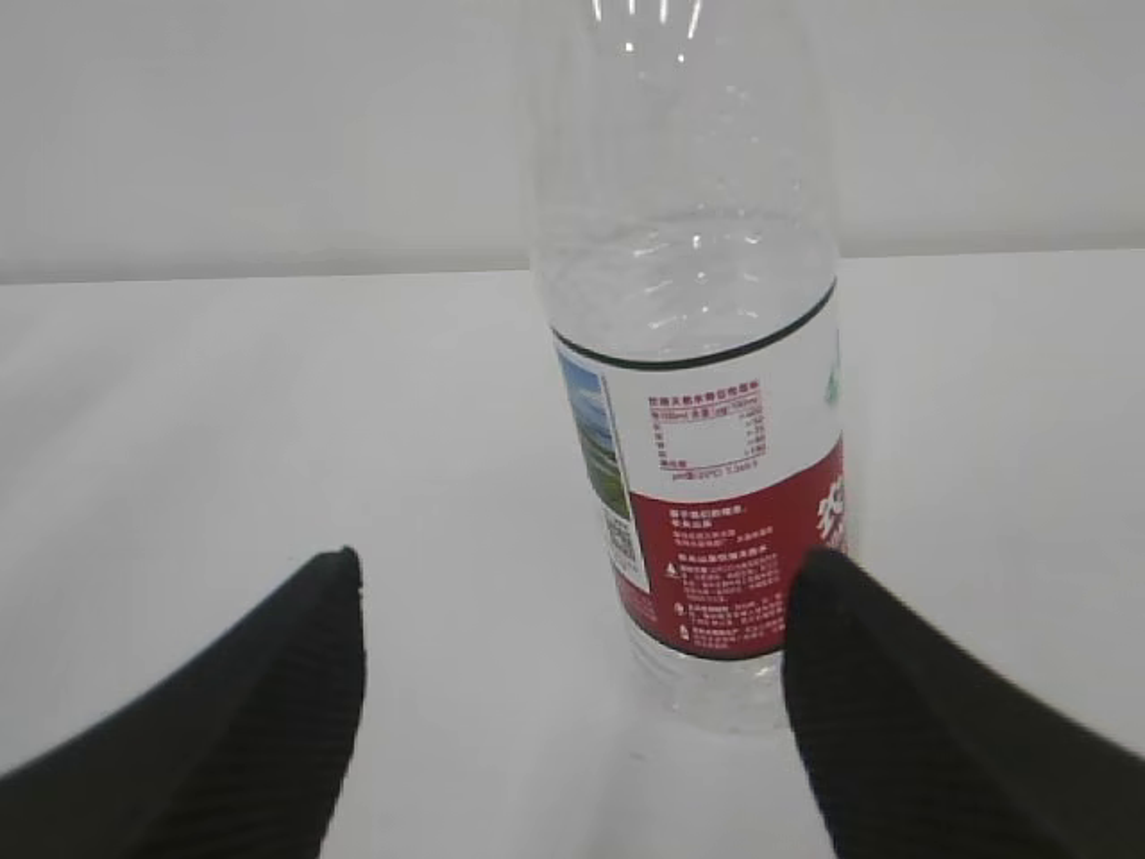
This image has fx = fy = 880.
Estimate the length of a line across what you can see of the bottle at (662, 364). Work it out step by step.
Physical size ≈ 5.8 cm
Opposite edges: (563, 368), (838, 357)
Size in the image = √((838 - 563)² + (368 - 357)²) = 275 px
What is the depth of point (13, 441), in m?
0.449
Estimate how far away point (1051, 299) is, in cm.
36.5
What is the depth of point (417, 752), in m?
0.256
